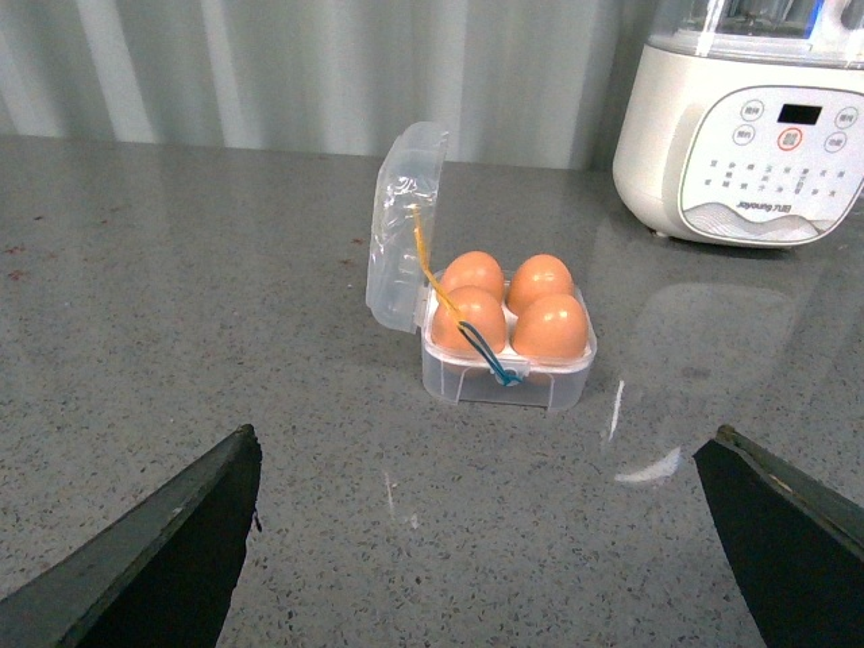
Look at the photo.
Q1. Seen from the camera, to align the gripper with the egg located at (544, 276), should I move the gripper right or left?
A: left B: right
A1. B

Q2. Suppose a grasp at the current spot misses the egg located at (544, 276). Seen from the camera, which side of the egg located at (544, 276) did the empty grasp land on, left or right?
A: right B: left
A2. B

